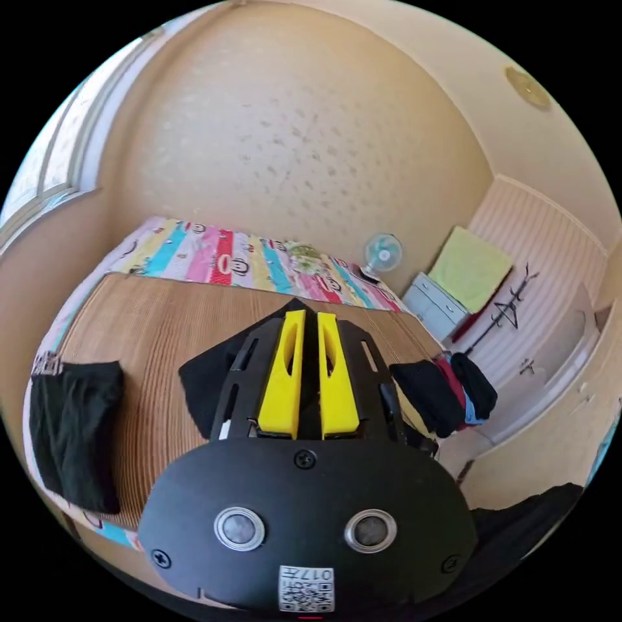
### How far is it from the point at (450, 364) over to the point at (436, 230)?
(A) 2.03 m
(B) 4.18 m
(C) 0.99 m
A

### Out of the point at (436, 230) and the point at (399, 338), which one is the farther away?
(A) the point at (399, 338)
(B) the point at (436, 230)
B

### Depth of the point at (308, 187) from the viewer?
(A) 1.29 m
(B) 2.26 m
A

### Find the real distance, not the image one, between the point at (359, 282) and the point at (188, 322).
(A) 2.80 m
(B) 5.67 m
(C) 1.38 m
C

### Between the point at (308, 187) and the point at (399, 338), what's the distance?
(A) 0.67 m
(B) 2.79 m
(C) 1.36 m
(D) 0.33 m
C

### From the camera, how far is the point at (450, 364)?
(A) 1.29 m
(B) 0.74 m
B

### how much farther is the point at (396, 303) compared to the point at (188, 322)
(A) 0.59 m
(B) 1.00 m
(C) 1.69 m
B

